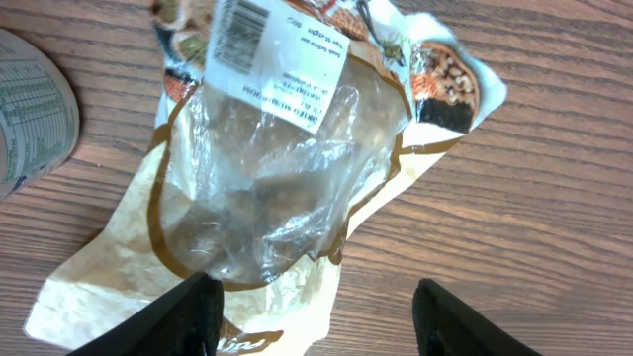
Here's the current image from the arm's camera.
Depth comparison between the barcode @ (x=239, y=31) and the point at (x=474, y=154): which is farther?
point at (x=474, y=154)
Depth of the point at (x=171, y=194) from the viewer, in mm? Leave out the unit.
154
Give me the range from the camera to the point at (x=221, y=102). [mm] Leave out the unit.
122
Estimate the extra distance from the camera to the point at (x=460, y=166) compared with the point at (x=292, y=311). [mm] Leave out the unit.
28
Would you say the point at (x=283, y=338) lies more than 90 mm from where the camera is? Answer yes or no.
yes
I'd like the distance from the camera to the point at (x=284, y=157). [mm] Leave out the unit.
132
